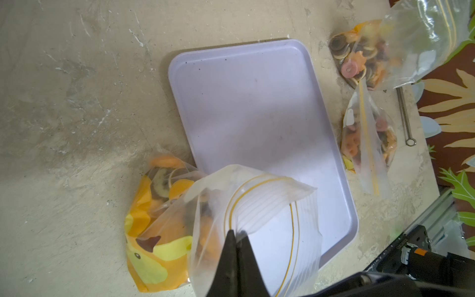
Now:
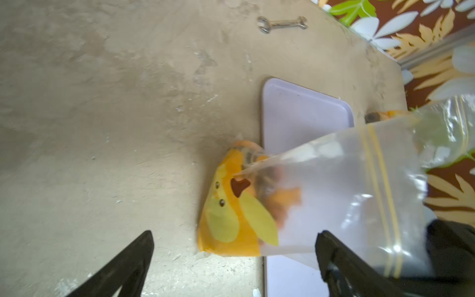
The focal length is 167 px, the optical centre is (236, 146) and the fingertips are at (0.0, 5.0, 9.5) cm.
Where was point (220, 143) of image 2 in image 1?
[135, 166]
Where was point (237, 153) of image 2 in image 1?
[146, 186]
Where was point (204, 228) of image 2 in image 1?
[134, 272]
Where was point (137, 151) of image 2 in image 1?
[28, 221]
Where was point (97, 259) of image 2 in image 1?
out of view
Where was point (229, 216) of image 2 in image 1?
[151, 264]
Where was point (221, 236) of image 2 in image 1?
[151, 279]
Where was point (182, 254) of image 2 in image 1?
[131, 294]
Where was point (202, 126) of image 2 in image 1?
[104, 157]
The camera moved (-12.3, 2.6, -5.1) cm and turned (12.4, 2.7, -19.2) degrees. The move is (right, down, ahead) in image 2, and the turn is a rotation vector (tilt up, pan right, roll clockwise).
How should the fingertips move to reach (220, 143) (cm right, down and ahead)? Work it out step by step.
Match in image 1: (135, 166)
Lens distortion: small
With the camera's turn undone = (135, 166) rotated by (-12.4, -2.7, 19.2) degrees = (114, 166)
Shift in x = 114 − 220 = -106 px
Pixels from centre = 114 − 236 = -122 px
Depth = (focal length × move right − pixels from centre × move ahead) ÷ shift = (167 × (-12.3) − (-122) × (-5.1)) ÷ (-106) = (-2054.1 − 622.2) ÷ (-106) = -2676.3 ÷ (-106) = 25.2 cm
Right of the camera = (x − centre x) × depth ÷ focal length = (220 − 236) × 25.2 ÷ 167 = -2.4 cm
Down from the camera = (y − centre y) × depth ÷ focal length = (143 − 146) × 25.2 ÷ 167 = -0.5 cm
Offset = (right, down, depth) − fingertips = (-2.4, -0.5, 25.2) − (0.0, 5.0, 9.5) = (-2.4, -5.5, 15.7) cm
Between the fingers? no
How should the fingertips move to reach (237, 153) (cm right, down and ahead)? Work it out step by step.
Match in image 1: (146, 186)
Lens distortion: small
With the camera's turn undone = (146, 186) rotated by (-12.4, -2.7, 19.2) degrees = (115, 191)
Shift in x = 115 − 237 = -122 px
Pixels from centre = 115 − 236 = -121 px
Depth = (focal length × move right − pixels from centre × move ahead) ÷ shift = (167 × (-12.3) − (-121) × (-5.1)) ÷ (-122) = (-2054.1 − 617.1) ÷ (-122) = -2671.2 ÷ (-122) = 21.9 cm
Right of the camera = (x − centre x) × depth ÷ focal length = (237 − 236) × 21.9 ÷ 167 = 0.1 cm
Down from the camera = (y − centre y) × depth ÷ focal length = (153 − 146) × 21.9 ÷ 167 = 0.9 cm
Offset = (right, down, depth) − fingertips = (0.1, 0.9, 21.9) − (0.0, 5.0, 9.5) = (0.1, -4.1, 12.4) cm
Between the fingers? no
